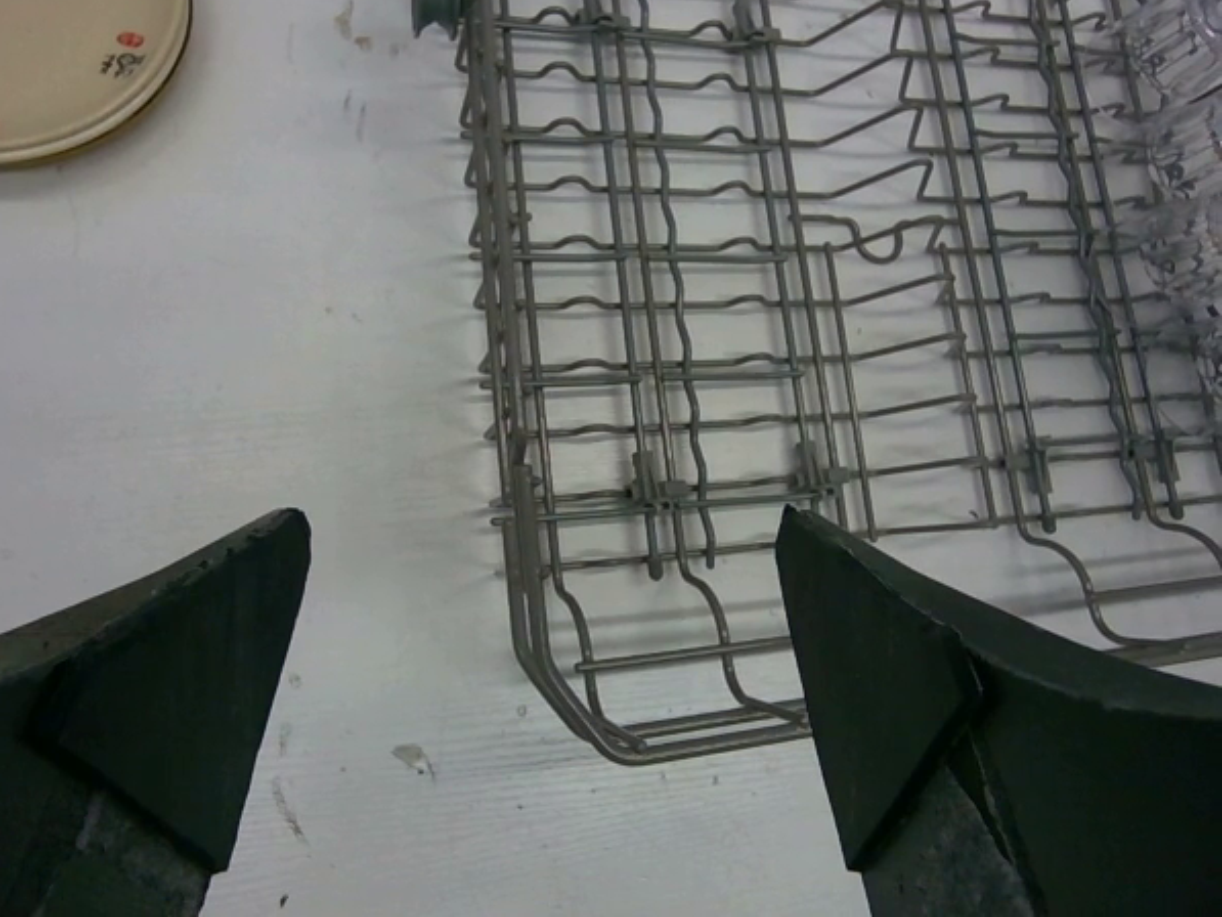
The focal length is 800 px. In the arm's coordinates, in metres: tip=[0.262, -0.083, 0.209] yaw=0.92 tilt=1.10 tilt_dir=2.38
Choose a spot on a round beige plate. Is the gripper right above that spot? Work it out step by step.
Round beige plate: pixel (46, 35)
Spot straight below the gripper: (451, 601)
Offset right in the picture ~ -0.175 m
Offset up in the picture ~ 0.220 m
Picture right, in the arm's axes = (cos(yaw), sin(yaw)) = (cos(0.92), sin(0.92)) = (0.606, 0.796)
Picture up, in the arm's axes = (-sin(yaw), cos(yaw)) = (-0.796, 0.606)
Move = offset right * picture right + offset up * picture up = -0.175 * (0.606, 0.796) + 0.220 * (-0.796, 0.606) = (-0.281, -0.006) m
New position = tip + move = (0.262, -0.083) + (-0.281, -0.006) = (-0.019, -0.089) m
Length of the move = sqrt((-0.281)**2 + (-0.006)**2) = 0.281 m
Lined up (within 0.02 m)? 0.281 >= 0.02, so no
